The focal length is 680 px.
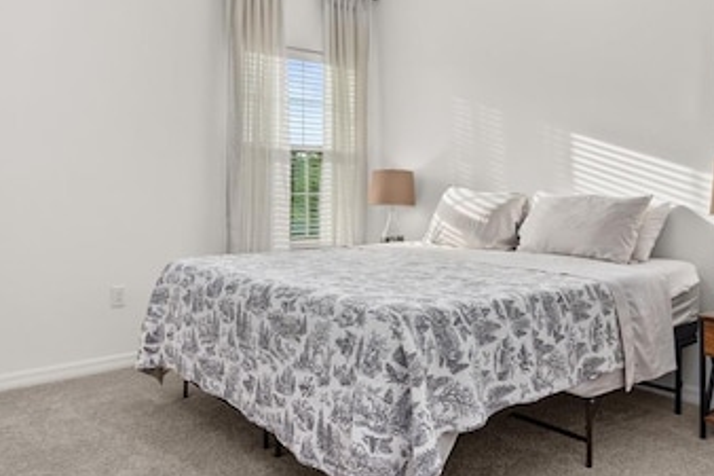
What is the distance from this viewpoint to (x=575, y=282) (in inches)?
109

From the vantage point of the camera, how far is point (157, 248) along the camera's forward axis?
4.55m

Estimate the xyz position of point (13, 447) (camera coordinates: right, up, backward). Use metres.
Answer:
(-1.44, -0.87, -3.06)

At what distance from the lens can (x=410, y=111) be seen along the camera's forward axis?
522 centimetres

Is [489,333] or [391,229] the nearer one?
[489,333]

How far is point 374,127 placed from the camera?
18.1ft

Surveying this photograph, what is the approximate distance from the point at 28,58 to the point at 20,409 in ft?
6.31

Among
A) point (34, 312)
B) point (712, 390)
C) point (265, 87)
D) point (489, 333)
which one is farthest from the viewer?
point (265, 87)

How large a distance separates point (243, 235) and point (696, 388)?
2.94m

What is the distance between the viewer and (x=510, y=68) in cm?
439

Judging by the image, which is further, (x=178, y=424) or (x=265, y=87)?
(x=265, y=87)

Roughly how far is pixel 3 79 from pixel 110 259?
1.20 m

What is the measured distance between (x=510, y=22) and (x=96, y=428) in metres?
3.35

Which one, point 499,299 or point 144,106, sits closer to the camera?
point 499,299

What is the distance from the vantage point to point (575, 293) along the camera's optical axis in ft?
8.83

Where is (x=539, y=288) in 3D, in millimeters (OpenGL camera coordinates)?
(707, -191, -2614)

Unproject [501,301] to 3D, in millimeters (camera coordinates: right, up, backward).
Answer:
(519, -221, -2428)

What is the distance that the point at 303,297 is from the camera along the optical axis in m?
2.50

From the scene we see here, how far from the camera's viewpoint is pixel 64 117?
4125 mm

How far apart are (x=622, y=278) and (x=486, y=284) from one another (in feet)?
2.25

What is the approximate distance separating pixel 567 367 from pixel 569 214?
1.25 metres

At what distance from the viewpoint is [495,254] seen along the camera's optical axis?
3690mm

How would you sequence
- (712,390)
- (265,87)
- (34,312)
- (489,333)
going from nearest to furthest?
(489,333), (712,390), (34,312), (265,87)
